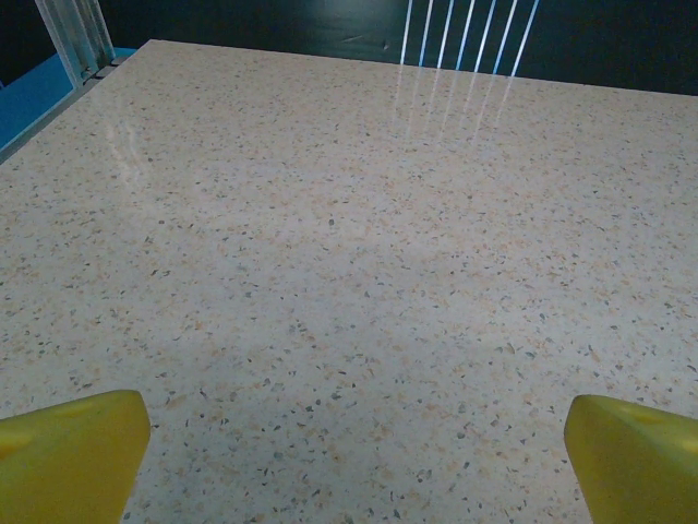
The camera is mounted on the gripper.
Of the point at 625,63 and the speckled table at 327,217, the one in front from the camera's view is the speckled table at 327,217.
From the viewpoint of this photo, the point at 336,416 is 17.4 centimeters away.
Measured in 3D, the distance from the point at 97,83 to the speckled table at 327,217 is 26.1 centimeters.
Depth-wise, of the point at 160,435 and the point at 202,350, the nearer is the point at 160,435.
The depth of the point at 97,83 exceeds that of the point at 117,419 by 27.8 centimeters.
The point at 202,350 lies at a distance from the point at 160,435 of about 3.9 centimeters.
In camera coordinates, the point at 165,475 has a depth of 15.5 centimeters.
